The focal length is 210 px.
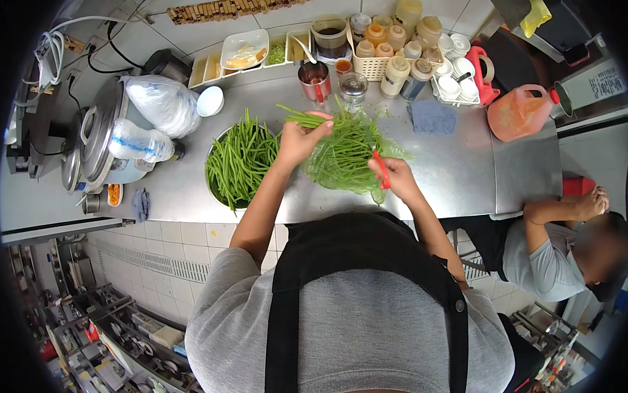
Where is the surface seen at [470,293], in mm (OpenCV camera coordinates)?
(271, 169, 262)

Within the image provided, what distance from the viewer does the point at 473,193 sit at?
0.532m

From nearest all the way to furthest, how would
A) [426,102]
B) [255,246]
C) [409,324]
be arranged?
[409,324] < [255,246] < [426,102]

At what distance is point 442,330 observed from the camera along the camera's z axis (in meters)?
0.151

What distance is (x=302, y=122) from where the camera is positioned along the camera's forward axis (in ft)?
1.169

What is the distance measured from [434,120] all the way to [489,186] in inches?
11.78

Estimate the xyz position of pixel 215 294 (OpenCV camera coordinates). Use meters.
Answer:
(-0.121, 0.118, 0.216)

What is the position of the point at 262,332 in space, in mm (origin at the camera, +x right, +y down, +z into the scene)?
(-49, 126, 163)

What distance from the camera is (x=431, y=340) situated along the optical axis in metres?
0.141

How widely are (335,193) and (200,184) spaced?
453 mm

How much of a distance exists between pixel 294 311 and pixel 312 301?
0.066 feet

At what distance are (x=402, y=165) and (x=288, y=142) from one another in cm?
22.1

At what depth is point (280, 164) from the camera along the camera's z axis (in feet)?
1.190

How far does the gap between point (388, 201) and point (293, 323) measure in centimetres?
64.3

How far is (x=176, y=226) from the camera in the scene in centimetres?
157.9

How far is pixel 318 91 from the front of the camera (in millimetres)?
494

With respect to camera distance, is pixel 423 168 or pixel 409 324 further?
pixel 423 168

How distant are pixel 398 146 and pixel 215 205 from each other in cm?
59.4

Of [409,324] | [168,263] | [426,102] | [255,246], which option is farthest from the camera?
[168,263]

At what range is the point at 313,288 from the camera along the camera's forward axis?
20.3cm

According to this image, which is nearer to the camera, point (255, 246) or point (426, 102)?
point (255, 246)

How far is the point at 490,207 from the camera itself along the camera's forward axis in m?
0.520
